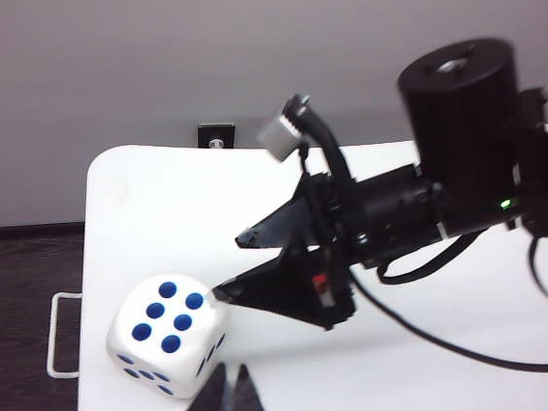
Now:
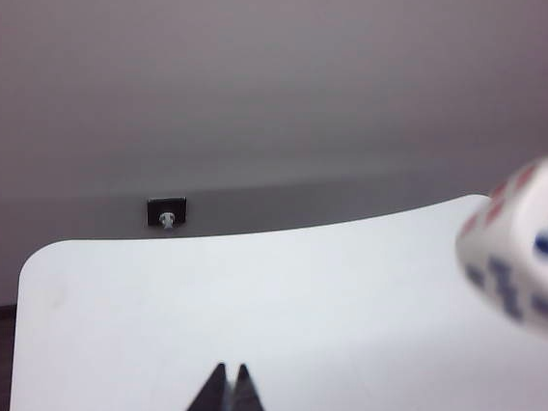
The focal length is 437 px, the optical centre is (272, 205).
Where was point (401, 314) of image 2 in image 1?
hidden
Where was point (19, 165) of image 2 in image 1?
[80, 83]
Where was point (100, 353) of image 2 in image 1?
[160, 242]
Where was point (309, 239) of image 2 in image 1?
[356, 156]
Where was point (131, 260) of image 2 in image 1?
[186, 165]
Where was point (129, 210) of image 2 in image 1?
[181, 135]
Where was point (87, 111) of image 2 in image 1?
[142, 29]
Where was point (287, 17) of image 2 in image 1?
out of view
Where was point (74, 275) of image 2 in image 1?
[135, 175]
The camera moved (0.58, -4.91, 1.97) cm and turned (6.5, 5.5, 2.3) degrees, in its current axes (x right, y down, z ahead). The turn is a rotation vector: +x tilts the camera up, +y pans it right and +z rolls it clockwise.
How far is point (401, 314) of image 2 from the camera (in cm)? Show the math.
In image 1: hidden, so can't triangulate
Depth by eye ~ 55.4 cm
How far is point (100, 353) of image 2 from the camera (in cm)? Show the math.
In image 1: (160, 242)
Lens distortion: small
Corrected for the turn = (160, 242) rotated by (-6.5, -5.5, -2.3) degrees = (114, 300)
Parallax in y = 300 - 353 = -53 px
Pixels from centre = 300 - 205 = 95 px
Depth = (focal length * move down - pixels from centre * move ahead) / parallax = (437 * (-4.91) - 95 * 1.97) / (-53) = (-2145.67 - 187.15) / (-53) = -2332.82 / (-53) = 44.0 cm
